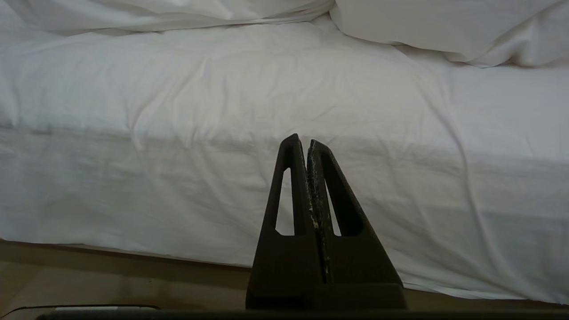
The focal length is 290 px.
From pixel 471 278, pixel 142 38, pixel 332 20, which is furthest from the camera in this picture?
pixel 332 20

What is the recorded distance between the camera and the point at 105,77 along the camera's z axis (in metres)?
0.36

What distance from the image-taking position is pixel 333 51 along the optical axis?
0.38 m

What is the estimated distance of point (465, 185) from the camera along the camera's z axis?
0.29m

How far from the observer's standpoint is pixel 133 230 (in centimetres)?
41.9

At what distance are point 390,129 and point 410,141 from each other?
2.4cm

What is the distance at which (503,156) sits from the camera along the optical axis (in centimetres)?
28.3

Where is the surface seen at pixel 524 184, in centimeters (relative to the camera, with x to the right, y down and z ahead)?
(24.0, 2.2, 28.6)

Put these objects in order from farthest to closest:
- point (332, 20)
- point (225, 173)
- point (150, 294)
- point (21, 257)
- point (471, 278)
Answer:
point (21, 257) > point (150, 294) > point (332, 20) > point (471, 278) > point (225, 173)

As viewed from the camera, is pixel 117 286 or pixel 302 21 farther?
pixel 117 286

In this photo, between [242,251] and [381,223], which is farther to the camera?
[242,251]

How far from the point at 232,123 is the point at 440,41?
0.875 ft

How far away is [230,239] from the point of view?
396mm

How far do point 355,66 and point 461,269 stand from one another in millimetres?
285

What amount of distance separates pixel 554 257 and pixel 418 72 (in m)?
0.26

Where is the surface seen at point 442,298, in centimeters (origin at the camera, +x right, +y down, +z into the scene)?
(22.2, 19.3, 40.2)

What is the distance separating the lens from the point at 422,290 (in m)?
0.40

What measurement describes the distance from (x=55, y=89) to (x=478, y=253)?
1.784 ft

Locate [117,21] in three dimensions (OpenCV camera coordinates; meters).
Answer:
(-0.248, -0.209, 0.425)

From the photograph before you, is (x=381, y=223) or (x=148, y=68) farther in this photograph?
(x=148, y=68)

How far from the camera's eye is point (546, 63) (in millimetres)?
348

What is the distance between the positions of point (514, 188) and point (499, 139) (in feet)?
0.17

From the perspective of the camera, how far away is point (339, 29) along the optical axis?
446mm
